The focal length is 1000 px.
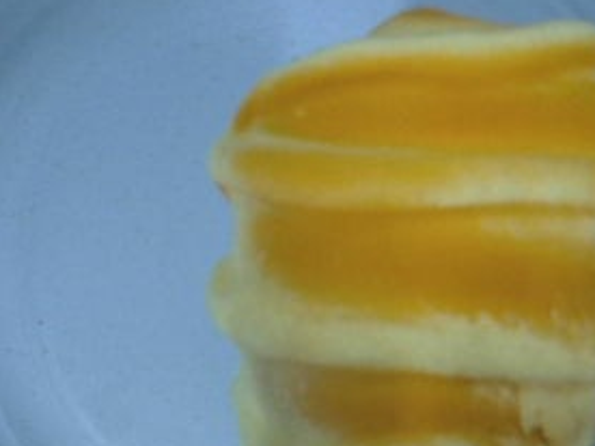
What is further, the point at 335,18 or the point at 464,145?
the point at 335,18

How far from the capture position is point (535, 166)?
5.58 inches

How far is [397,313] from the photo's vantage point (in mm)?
142

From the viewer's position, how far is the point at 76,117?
22.9 centimetres

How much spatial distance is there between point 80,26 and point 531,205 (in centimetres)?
12.3

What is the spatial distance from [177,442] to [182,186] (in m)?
0.059

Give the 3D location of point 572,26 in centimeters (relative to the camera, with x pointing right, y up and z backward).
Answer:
(4.3, 3.0, -15.1)

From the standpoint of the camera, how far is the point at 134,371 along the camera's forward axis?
233 millimetres

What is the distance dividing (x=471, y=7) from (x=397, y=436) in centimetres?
10.7

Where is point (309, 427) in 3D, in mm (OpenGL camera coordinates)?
(2, -29, -145)

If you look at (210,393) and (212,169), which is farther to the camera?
(210,393)

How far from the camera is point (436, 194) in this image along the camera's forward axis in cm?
14.2

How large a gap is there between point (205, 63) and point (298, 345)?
0.323ft

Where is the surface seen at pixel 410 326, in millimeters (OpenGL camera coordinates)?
(16, -15, -141)

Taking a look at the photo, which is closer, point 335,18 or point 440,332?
point 440,332

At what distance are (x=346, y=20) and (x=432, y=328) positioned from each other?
99 millimetres

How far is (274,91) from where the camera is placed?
0.504ft

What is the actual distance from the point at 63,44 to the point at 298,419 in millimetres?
117

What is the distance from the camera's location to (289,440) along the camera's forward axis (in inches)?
5.77

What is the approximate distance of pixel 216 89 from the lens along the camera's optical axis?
224 mm

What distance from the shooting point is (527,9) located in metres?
0.208
